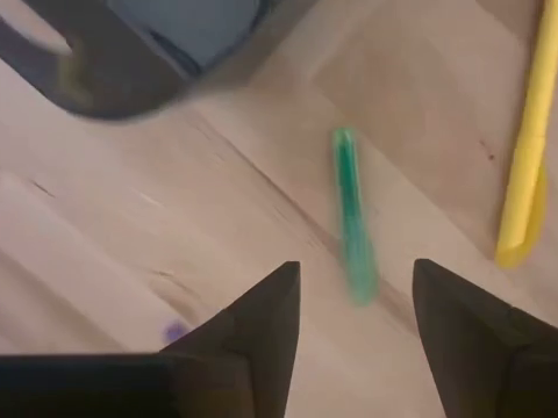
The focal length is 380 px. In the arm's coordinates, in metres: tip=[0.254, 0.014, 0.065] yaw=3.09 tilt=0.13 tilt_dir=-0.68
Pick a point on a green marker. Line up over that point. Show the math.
Green marker: at (353, 215)
Spot straight below the gripper: (361, 204)
Gap right in the picture ~ -0.004 m
Gap up in the picture ~ -0.006 m
Picture right, in the arm's axes = (cos(yaw), sin(yaw)) = (cos(3.09), sin(3.09)) = (-0.999, 0.052)
Picture up, in the arm's axes = (-sin(yaw), cos(yaw)) = (-0.052, -0.999)
Move = gap right * picture right + gap up * picture up = -0.004 * (-0.999, 0.052) + (-0.006) * (-0.052, -0.999) = (0.004, 0.006) m
Goal = tip + move = (0.254, 0.014) + (0.004, 0.006) = (0.258, 0.020) m
Distance to move = sqrt(0.004**2 + 0.006**2) = 0.007 m
Lined up before moving (within 0.02 m)? 0.007 < 0.02, so yes
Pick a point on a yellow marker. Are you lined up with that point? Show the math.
Yellow marker: at (530, 128)
Spot straight below the gripper: (361, 204)
Gap right in the picture ~ 0.075 m
Gap up in the picture ~ 0.038 m
Picture right, in the arm's axes = (cos(yaw), sin(yaw)) = (cos(3.09), sin(3.09)) = (-0.999, 0.052)
Picture up, in the arm's axes = (-sin(yaw), cos(yaw)) = (-0.052, -0.999)
Move = gap right * picture right + gap up * picture up = 0.075 * (-0.999, 0.052) + 0.038 * (-0.052, -0.999) = (-0.077, -0.034) m
Goal = tip + move = (0.254, 0.014) + (-0.077, -0.034) = (0.177, -0.020) m
Distance to move = sqrt((-0.077)**2 + (-0.034)**2) = 0.084 m
Lined up (within 0.02 m)? 0.084 >= 0.02, so no
